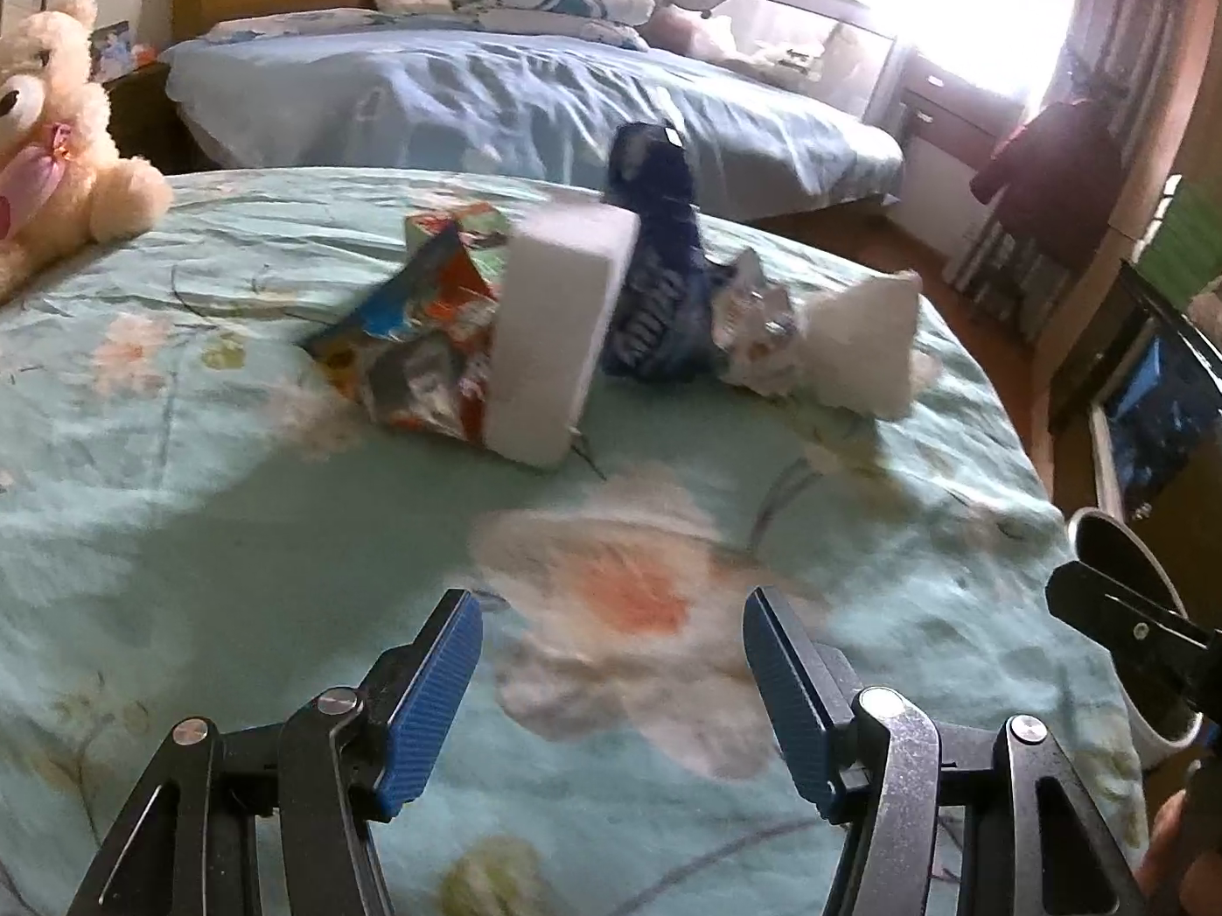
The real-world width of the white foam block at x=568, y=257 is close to 1.2 inches.
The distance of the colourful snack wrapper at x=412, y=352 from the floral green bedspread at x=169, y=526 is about 4.0 inches.
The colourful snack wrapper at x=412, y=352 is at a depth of 6.3 inches.
